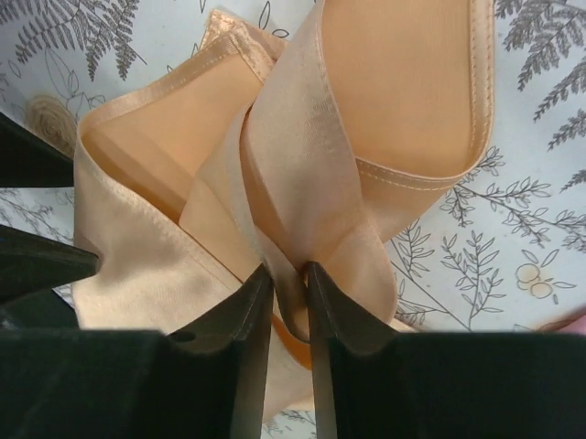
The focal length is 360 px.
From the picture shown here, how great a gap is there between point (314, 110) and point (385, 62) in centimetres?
4.1

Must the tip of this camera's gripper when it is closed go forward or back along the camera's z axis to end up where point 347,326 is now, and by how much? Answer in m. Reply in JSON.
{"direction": "back", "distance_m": 0.067}

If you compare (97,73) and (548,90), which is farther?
(97,73)

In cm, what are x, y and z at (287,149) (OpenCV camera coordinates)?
(-0.2, -2.6, 12.7)

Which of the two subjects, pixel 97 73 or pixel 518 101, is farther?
pixel 97 73

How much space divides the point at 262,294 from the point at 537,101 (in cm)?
12.1

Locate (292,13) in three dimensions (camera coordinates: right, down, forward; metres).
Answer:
(0.000, -0.083, 0.141)

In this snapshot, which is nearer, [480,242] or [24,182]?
[480,242]

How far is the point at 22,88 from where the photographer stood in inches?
7.65

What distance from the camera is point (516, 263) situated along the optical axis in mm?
156

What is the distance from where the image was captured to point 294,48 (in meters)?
0.12

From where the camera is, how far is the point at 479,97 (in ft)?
0.44

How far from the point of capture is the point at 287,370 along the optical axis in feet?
0.51

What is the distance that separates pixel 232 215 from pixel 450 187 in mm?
89

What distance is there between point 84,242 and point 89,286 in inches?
0.90

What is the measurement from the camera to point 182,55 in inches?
6.34

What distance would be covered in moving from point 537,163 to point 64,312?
0.31 m

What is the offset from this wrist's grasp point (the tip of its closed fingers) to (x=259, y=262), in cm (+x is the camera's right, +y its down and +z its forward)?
(-1.3, -0.3, 0.6)

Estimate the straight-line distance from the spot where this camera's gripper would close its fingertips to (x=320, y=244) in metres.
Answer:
0.02

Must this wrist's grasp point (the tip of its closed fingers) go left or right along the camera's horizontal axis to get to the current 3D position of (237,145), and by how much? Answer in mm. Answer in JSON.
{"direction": "left", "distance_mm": 19}

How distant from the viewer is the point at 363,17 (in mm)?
135

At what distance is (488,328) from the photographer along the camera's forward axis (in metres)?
0.17

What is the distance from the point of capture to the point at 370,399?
4.2 centimetres

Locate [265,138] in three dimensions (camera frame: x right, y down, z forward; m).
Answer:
(-0.010, -0.030, 0.128)

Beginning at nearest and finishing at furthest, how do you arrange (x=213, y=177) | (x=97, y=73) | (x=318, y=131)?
(x=318, y=131) → (x=213, y=177) → (x=97, y=73)

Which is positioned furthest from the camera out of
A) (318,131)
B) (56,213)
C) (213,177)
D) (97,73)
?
(56,213)

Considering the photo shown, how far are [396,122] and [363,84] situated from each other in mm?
20
